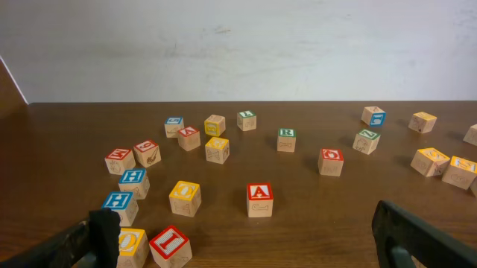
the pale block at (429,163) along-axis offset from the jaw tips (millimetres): 235
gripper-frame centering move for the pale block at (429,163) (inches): right 11 and down 5
